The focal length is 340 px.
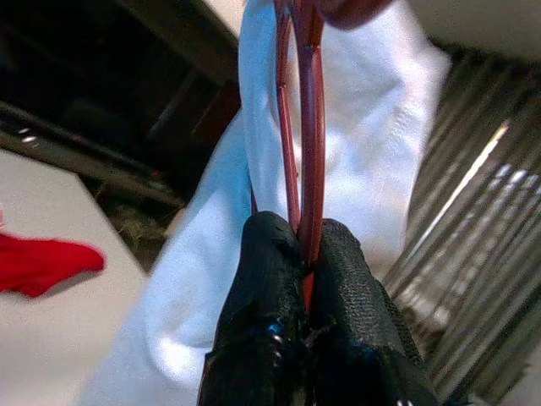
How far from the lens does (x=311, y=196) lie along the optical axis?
0.241ft

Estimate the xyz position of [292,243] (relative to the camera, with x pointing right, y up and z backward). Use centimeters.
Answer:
(0.5, -0.9, -7.3)

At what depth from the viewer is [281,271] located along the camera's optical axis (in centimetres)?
6.6

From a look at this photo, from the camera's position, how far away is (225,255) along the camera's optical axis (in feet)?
0.407

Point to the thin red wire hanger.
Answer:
(303,127)

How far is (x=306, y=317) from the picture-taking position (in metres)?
0.064

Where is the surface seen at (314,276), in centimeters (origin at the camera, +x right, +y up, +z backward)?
(1.0, -1.6, -7.3)

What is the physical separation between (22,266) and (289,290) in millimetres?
647

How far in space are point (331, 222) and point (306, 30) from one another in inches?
1.68

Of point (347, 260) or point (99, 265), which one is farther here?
point (99, 265)

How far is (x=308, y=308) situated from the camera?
0.070 meters

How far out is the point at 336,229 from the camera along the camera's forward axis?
80 mm

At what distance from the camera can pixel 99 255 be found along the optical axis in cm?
71.3

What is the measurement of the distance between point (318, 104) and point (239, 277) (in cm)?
3.8

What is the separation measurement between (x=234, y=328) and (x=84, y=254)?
2.368ft

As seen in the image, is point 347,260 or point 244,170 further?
point 244,170

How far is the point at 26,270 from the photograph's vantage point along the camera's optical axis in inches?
22.00
